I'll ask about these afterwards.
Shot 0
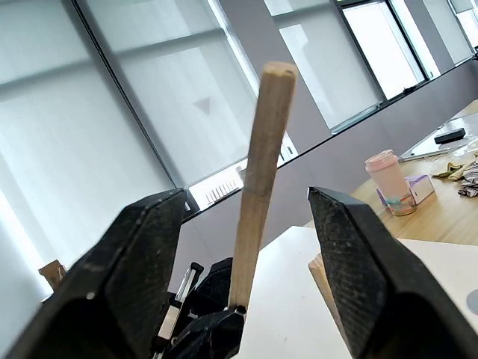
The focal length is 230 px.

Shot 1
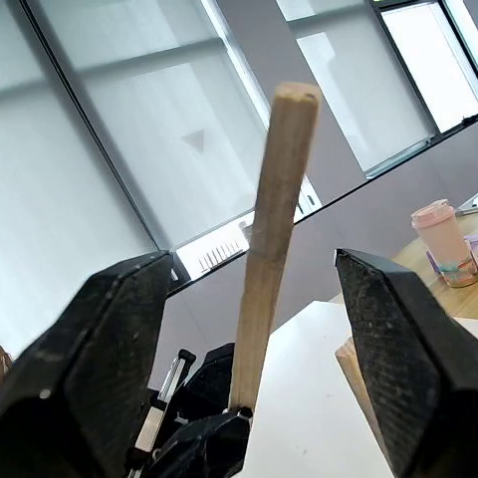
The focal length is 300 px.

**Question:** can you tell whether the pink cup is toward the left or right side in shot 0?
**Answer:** right

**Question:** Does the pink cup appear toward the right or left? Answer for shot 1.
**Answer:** right

